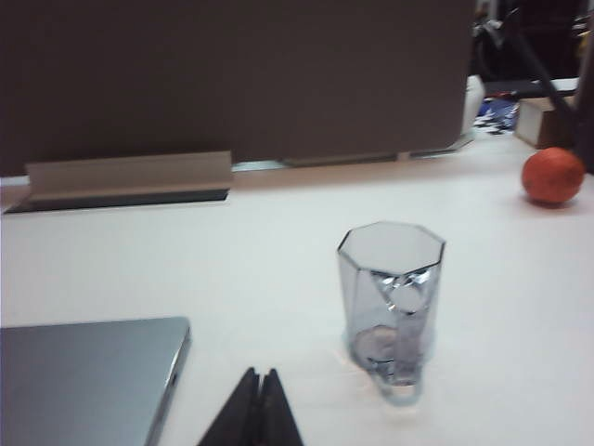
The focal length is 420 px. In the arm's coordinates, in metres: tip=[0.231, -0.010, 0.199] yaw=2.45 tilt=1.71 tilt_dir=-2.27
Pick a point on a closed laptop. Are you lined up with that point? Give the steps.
Closed laptop: pixel (87, 375)
Where the gripper would land if it went straight down: below the picture
Offset right in the picture ≈ -0.175 m
Offset up in the picture ≈ 0.183 m
Picture right, in the arm's axes = (cos(yaw), sin(yaw)) = (cos(2.45), sin(2.45)) = (-0.770, 0.638)
Picture up, in the arm's axes = (-sin(yaw), cos(yaw)) = (-0.638, -0.770)
Move = offset right × picture right + offset up × picture up = -0.175 × (-0.770, 0.638) + 0.183 × (-0.638, -0.770) = (0.018, -0.253) m
New position = tip + move = (0.231, -0.010) + (0.018, -0.253) = (0.249, -0.263) m
Distance to move = √(0.018² + (-0.253)²) = 0.254 m
Lined up (within 0.02 m)? 0.254 ≥ 0.02, so no
